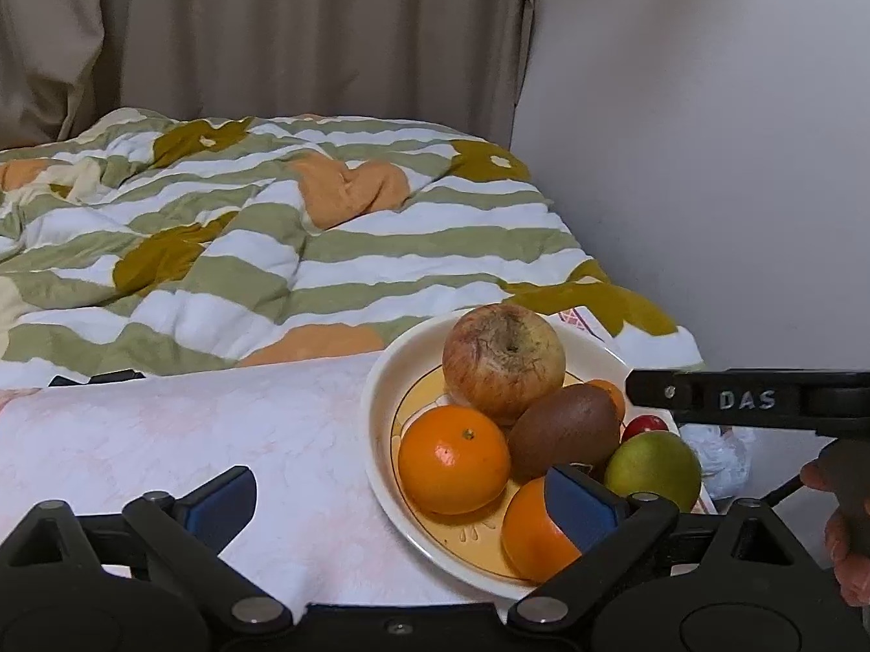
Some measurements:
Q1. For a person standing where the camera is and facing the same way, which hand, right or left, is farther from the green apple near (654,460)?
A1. Left

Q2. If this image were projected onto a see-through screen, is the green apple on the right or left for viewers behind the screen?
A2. Left

